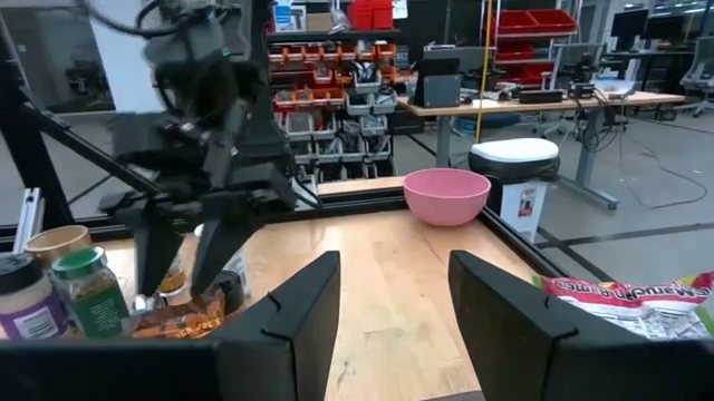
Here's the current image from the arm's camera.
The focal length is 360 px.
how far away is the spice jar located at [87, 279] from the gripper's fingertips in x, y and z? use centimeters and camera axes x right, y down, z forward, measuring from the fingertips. -28.5, 5.9, 25.3
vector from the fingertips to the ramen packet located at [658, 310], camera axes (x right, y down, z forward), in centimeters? 20.5, 5.9, 14.9
